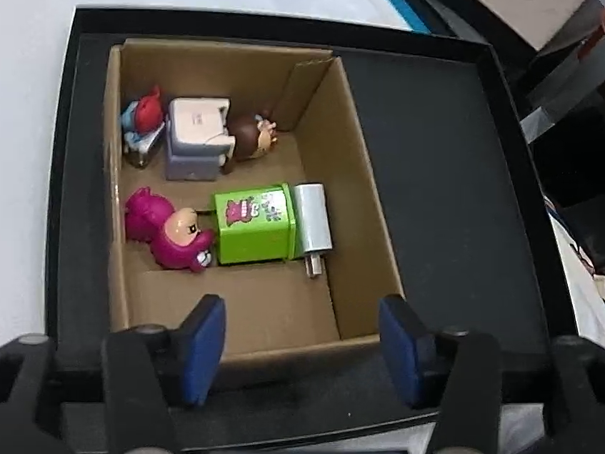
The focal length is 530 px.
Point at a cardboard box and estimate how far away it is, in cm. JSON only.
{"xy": [288, 321], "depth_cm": 35.3}
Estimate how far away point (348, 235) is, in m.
0.349
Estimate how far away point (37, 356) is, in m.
0.083
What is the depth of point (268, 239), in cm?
34.3
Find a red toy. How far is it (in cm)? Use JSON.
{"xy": [173, 231], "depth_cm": 33.1}
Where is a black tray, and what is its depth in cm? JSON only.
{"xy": [474, 244], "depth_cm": 45.2}
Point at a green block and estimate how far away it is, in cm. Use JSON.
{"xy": [256, 221], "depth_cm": 33.8}
